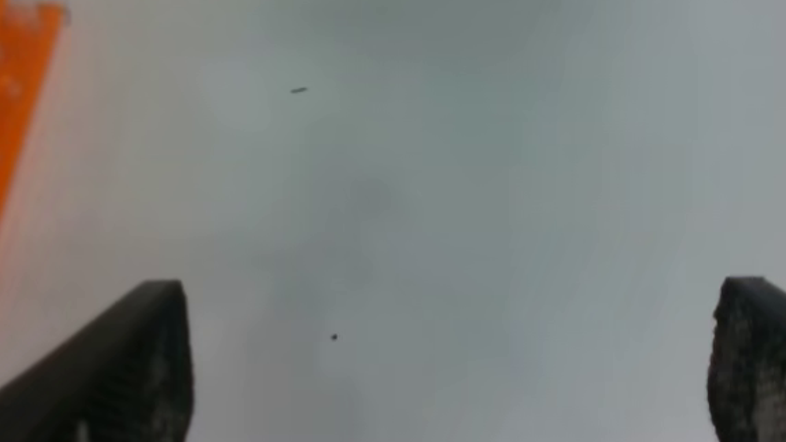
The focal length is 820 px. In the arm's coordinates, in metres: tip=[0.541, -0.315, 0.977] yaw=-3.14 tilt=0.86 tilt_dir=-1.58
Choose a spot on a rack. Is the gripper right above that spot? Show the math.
Rack: at (11, 94)
Going straight down, the gripper lands: below the picture
Error right in the picture ≈ -0.184 m
Error up in the picture ≈ 0.155 m
Picture right, in the arm's axes = (cos(yaw), sin(yaw)) = (cos(-3.14), sin(-3.14)) = (-1.000, -0.002)
Picture up, in the arm's axes = (-sin(yaw), cos(yaw)) = (0.002, -1.000)
Move = error right · picture right + error up · picture up = -0.184 · (-1.000, -0.002) + 0.155 · (0.002, -1.000) = (0.184, -0.155) m
New position = tip + move = (0.541, -0.315) + (0.184, -0.155) = (0.725, -0.470) m
Length of the move = √(0.184² + (-0.155)²) = 0.241 m
Lined up (within 0.02 m)? 0.241 ≥ 0.02, so no
